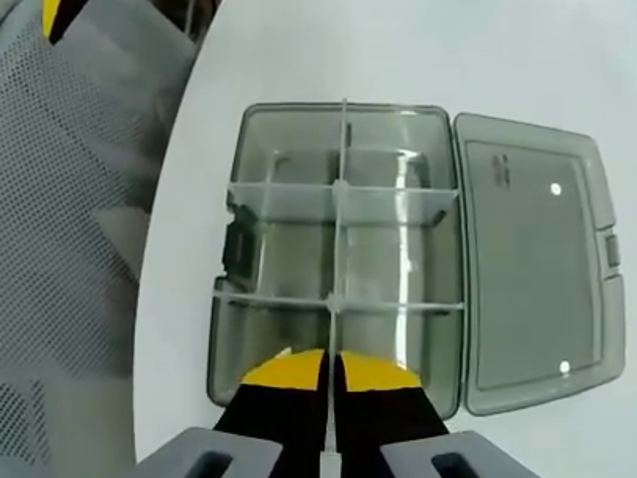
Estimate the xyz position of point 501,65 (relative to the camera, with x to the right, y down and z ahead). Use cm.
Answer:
(15.4, -14.4, 22.1)

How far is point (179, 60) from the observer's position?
24.8cm

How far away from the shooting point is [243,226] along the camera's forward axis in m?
0.174

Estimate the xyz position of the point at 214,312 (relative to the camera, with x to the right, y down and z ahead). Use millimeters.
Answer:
(-48, 35, 147)

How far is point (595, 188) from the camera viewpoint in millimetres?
159

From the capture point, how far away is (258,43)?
0.819 ft

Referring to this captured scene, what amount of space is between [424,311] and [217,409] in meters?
0.137

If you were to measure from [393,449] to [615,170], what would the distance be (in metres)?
0.278

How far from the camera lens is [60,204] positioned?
179 millimetres

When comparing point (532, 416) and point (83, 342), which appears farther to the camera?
point (83, 342)

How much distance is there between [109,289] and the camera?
0.203 m

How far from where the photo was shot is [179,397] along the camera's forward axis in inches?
7.16

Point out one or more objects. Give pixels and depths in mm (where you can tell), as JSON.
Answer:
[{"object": "short clear divider", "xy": [334, 329]}, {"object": "tray", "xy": [276, 246], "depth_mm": 200}]

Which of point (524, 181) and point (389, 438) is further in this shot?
point (524, 181)

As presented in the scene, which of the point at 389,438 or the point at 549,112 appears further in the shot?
the point at 549,112

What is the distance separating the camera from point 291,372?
0.095 meters

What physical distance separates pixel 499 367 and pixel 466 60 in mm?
231

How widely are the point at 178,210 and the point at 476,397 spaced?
0.212m
